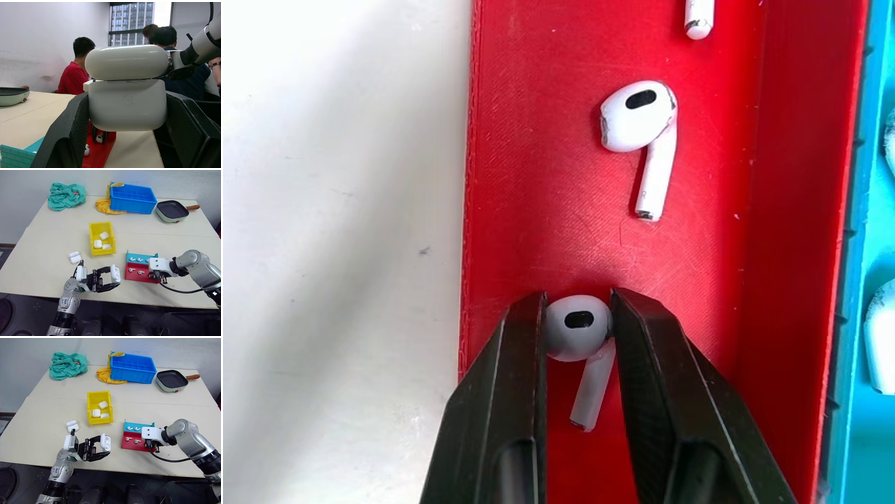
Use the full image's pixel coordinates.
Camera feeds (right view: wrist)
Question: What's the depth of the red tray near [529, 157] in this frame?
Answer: 103 mm.

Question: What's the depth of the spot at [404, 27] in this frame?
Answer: 100 mm.

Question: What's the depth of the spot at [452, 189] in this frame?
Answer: 103 mm.

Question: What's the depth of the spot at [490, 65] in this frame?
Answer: 101 mm.

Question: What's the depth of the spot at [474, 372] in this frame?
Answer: 68 mm.

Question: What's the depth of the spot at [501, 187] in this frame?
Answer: 104 mm.

